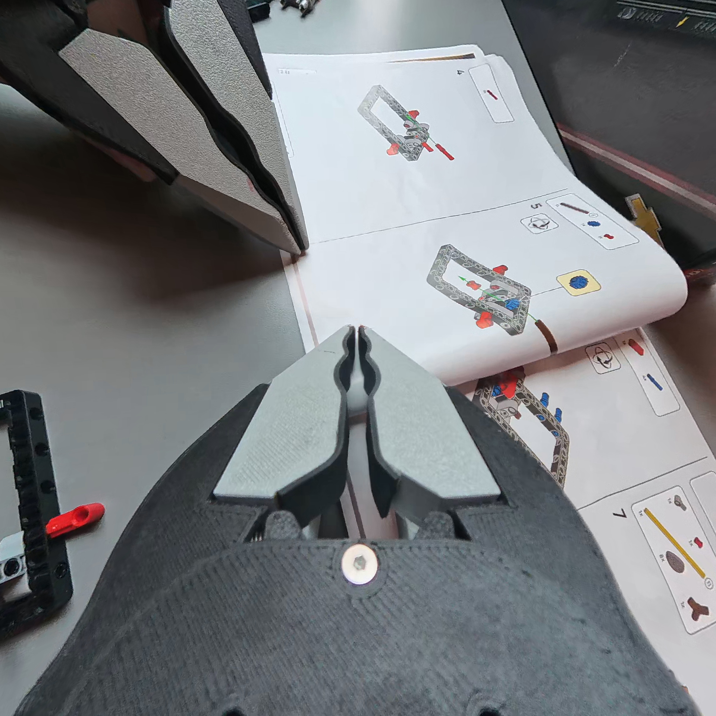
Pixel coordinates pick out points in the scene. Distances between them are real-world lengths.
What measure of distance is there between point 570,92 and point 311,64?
184 millimetres

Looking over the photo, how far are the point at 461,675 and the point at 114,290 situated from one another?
0.638 ft

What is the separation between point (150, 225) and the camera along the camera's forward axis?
0.544ft

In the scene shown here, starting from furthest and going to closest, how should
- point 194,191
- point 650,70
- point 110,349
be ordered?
point 650,70
point 110,349
point 194,191

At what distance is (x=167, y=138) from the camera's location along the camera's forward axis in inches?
4.48

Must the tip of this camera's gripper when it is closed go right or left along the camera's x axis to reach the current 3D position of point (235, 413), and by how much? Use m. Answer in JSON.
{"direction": "left", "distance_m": 0.034}

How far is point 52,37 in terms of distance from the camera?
92 mm

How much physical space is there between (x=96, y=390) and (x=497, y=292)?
201mm

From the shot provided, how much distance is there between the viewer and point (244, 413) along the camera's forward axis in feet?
0.279

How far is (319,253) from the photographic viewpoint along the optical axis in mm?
171

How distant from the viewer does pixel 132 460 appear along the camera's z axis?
132 mm

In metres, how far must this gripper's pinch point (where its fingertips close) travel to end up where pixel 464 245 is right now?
0.084

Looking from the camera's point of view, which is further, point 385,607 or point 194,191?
point 194,191

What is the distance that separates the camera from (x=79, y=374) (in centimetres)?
14.0

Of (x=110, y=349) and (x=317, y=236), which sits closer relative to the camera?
(x=110, y=349)

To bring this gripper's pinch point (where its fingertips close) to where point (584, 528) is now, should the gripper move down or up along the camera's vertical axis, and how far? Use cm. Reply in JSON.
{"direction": "down", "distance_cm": 4.8}

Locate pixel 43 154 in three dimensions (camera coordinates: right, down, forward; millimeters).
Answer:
(-179, -116, 171)

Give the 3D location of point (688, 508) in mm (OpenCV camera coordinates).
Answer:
(163, 74, 148)

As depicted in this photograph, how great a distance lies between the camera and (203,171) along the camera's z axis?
12.3 cm

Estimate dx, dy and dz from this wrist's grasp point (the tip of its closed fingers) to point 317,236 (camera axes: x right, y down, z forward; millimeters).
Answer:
(-23, -57, 21)

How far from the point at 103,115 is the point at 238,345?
95 millimetres

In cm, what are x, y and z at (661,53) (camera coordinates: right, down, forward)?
(16.1, -16.1, 15.9)

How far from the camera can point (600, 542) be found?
139 millimetres

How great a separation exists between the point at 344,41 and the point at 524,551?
1.063 ft

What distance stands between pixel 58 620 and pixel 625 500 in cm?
24.8

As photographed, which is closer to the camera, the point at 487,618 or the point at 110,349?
the point at 487,618

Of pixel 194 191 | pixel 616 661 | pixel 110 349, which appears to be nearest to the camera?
pixel 616 661
